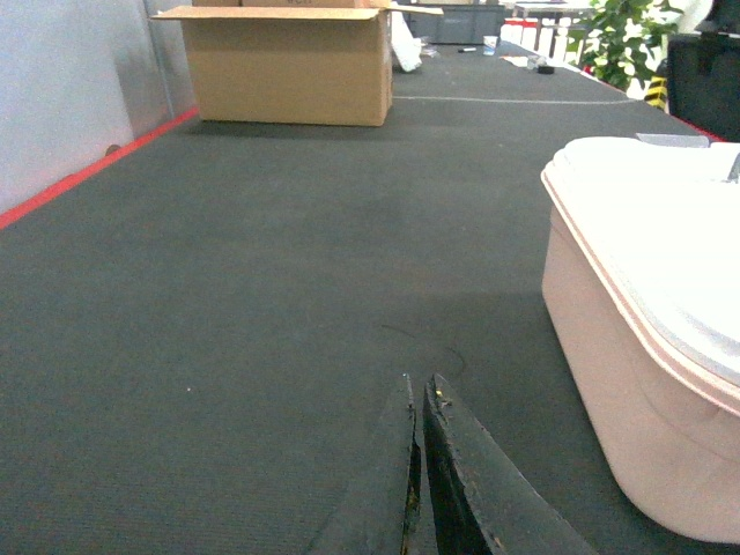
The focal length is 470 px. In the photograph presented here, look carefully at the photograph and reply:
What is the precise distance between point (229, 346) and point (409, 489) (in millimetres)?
400

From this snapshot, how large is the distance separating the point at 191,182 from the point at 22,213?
0.841 feet

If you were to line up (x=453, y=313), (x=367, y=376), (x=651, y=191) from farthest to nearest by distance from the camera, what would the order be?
(x=453, y=313) → (x=367, y=376) → (x=651, y=191)

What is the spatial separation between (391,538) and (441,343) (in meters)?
0.389

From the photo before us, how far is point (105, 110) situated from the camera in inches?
37.22

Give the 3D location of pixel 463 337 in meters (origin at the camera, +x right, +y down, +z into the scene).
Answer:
(0.080, 0.047, 0.453)

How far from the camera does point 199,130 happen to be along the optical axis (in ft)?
3.574

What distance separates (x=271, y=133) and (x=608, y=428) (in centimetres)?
96.3

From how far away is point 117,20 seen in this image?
968mm

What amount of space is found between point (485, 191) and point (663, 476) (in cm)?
58.4

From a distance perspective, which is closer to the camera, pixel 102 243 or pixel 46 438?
pixel 46 438

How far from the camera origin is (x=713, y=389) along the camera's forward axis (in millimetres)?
202

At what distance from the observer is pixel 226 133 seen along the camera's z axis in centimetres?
106.1

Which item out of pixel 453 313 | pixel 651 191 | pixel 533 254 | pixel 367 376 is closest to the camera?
pixel 651 191

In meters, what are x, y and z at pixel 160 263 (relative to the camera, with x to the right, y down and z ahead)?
(-0.273, -0.032, 0.577)

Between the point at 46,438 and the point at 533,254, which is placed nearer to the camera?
the point at 46,438

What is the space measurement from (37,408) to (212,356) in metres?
0.139

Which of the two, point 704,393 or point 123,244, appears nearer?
point 704,393

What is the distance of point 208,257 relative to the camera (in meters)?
0.589

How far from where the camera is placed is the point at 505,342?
446mm

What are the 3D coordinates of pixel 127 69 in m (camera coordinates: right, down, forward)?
(-0.549, -0.477, 1.007)

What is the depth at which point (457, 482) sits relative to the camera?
0.070 meters

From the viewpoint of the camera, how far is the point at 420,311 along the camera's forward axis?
49.0 centimetres
